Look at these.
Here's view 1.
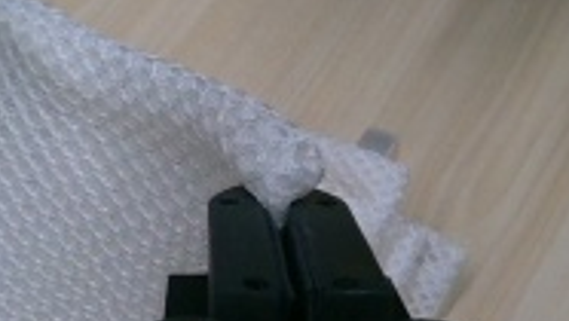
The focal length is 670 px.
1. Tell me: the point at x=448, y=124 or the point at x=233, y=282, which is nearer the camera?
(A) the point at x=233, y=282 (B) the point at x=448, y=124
(A) the point at x=233, y=282
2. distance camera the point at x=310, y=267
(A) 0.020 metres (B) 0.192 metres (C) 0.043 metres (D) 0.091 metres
(D) 0.091 metres
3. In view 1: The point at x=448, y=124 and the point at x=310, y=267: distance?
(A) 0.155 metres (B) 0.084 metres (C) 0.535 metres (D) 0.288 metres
(A) 0.155 metres
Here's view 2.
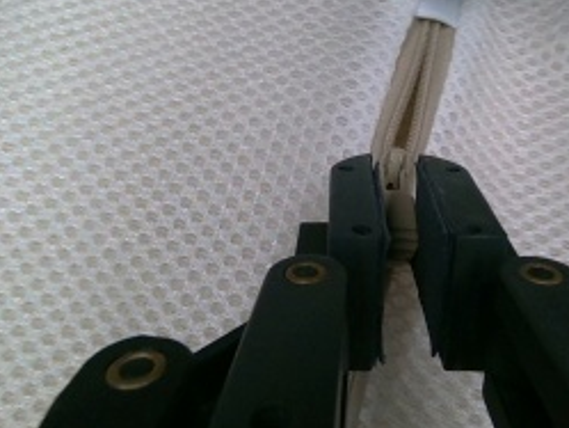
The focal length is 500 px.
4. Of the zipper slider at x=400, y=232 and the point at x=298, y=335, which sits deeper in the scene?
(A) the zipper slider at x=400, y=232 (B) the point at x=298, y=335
(A) the zipper slider at x=400, y=232
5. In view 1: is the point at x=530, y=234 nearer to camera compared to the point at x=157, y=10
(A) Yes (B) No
(A) Yes
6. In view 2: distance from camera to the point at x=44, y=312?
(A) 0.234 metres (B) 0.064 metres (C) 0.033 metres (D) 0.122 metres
(D) 0.122 metres
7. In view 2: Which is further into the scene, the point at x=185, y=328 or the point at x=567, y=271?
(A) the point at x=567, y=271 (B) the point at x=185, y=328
(B) the point at x=185, y=328
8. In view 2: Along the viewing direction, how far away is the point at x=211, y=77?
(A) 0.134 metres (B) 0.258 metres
(A) 0.134 metres
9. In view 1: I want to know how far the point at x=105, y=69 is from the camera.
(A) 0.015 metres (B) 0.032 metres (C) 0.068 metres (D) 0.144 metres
(D) 0.144 metres
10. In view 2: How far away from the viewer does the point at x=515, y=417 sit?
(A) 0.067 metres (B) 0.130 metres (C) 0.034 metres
(A) 0.067 metres
